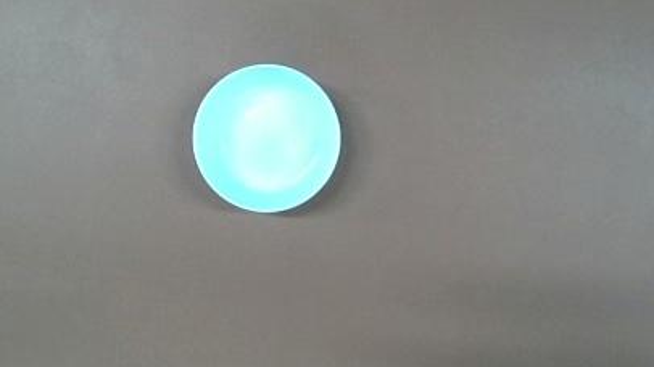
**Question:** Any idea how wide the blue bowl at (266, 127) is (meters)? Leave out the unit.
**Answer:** 0.123

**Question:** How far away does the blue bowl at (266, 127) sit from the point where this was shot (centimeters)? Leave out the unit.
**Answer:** 54.5

